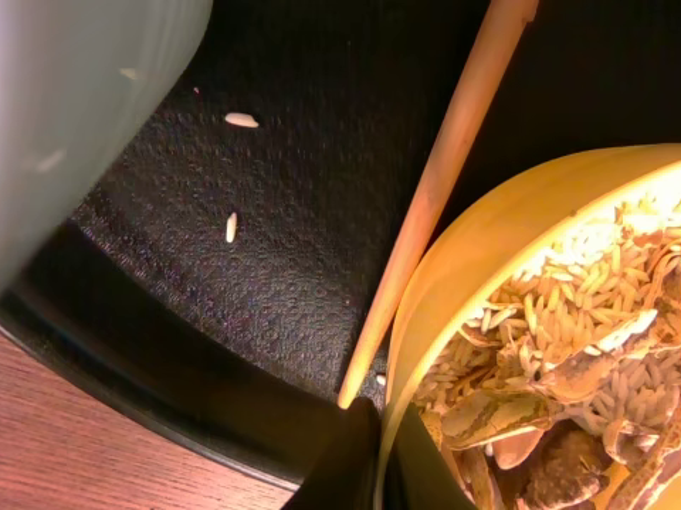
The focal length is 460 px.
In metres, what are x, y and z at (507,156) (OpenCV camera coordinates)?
(0.038, -0.023, 0.102)

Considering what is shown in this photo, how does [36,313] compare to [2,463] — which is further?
[2,463]

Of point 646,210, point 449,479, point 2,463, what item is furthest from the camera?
point 2,463

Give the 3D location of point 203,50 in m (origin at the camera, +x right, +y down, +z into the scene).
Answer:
(-0.026, -0.040, 0.091)

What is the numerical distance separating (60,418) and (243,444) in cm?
5.3

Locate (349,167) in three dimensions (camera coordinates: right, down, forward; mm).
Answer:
(2, -19, 102)

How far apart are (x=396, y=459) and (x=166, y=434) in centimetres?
6.4

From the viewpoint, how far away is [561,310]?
10.0 cm

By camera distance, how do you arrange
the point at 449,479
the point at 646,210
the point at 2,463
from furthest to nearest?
the point at 2,463
the point at 646,210
the point at 449,479

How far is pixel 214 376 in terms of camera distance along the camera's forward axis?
0.392 ft

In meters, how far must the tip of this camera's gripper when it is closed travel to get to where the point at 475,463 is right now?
0.030

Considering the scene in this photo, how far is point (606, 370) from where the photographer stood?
0.097m

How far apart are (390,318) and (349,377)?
0.022 metres

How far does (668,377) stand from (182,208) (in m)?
0.117

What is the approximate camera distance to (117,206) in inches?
4.08

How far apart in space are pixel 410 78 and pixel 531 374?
70 millimetres

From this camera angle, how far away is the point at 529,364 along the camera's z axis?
0.325 ft

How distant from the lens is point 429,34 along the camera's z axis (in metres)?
0.091

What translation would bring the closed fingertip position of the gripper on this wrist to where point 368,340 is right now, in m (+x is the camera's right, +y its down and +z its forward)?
(-0.001, -0.012, 0.026)

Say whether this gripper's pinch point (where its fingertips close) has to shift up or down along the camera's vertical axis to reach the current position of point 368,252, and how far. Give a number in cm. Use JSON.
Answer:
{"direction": "up", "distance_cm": 3.5}

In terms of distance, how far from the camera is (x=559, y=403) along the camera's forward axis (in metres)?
0.099

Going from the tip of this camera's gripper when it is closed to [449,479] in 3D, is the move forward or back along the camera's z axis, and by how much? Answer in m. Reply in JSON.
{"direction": "back", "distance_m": 0.034}

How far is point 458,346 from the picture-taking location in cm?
10.7

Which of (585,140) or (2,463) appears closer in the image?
(585,140)

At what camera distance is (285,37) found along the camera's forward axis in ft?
0.298

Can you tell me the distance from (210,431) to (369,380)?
0.138ft
